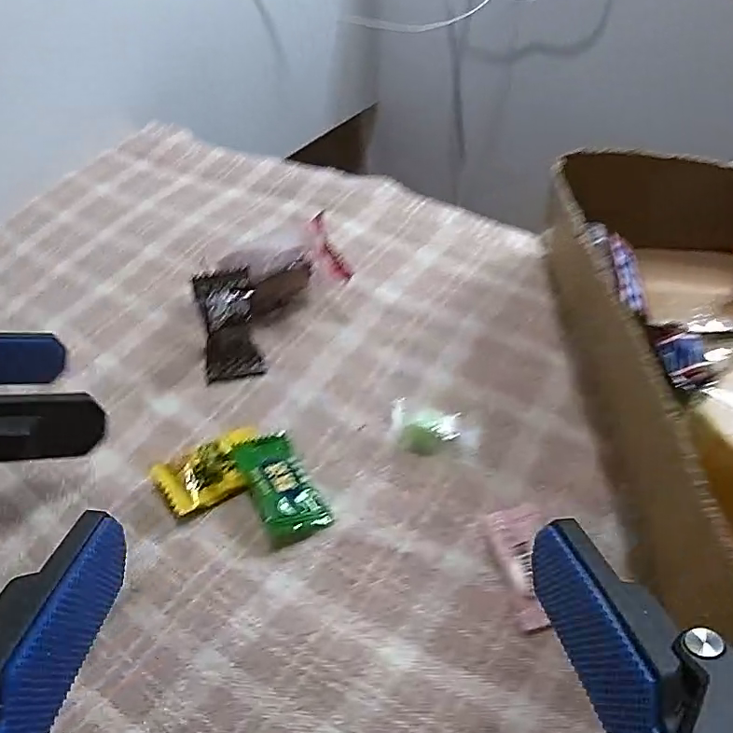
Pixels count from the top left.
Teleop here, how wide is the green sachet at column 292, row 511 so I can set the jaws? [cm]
2.3 centimeters or so.
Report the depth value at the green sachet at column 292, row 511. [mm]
About 208 millimeters.
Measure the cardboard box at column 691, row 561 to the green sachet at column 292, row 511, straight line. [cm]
They're about 14.1 centimeters apart.
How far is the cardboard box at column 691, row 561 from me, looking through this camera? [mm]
It's 144 millimeters away.
